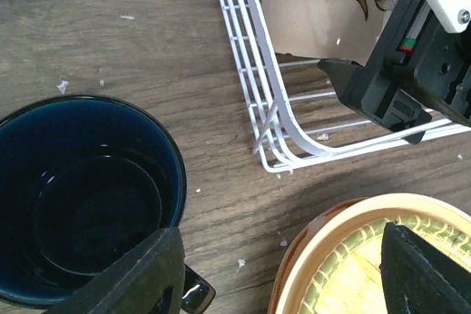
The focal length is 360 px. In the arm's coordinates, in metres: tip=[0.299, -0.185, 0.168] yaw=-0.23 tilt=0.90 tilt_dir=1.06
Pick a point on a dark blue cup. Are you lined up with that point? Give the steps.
Dark blue cup: at (86, 174)
Where the gripper would land if lowered vertically: (205, 265)
Gap right in the image ≈ -0.079 m
Gap up in the image ≈ 0.052 m
Image right, in the arm's axes = (cos(yaw), sin(yaw)) = (cos(-0.23), sin(-0.23)) = (0.974, -0.228)
Image up, in the arm's axes = (-sin(yaw), cos(yaw)) = (0.228, 0.974)
Move = gap right × image right + gap up × image up = -0.079 × (0.974, -0.228) + 0.052 × (0.228, 0.974) = (-0.065, 0.069) m
New position = tip + move = (0.299, -0.185) + (-0.065, 0.069) = (0.234, -0.116) m
Distance to move = √((-0.065)² + 0.069²) = 0.095 m
Lined up (within 0.02 m)? 0.095 ≥ 0.02, so no
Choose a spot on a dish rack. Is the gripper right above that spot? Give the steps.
Dish rack: at (306, 117)
Where the gripper would land if lowered vertically: (205, 265)
Gap right in the image ≈ 0.074 m
Gap up in the image ≈ 0.114 m
Image right, in the arm's axes = (cos(yaw), sin(yaw)) = (cos(-0.23), sin(-0.23)) = (0.974, -0.228)
Image up, in the arm's axes = (-sin(yaw), cos(yaw)) = (0.228, 0.974)
Move = gap right × image right + gap up × image up = 0.074 × (0.974, -0.228) + 0.114 × (0.228, 0.974) = (0.098, 0.094) m
New position = tip + move = (0.299, -0.185) + (0.098, 0.094) = (0.397, -0.091) m
Distance to move = √(0.098² + 0.094²) = 0.136 m
Lined up (within 0.02 m)? 0.136 ≥ 0.02, so no
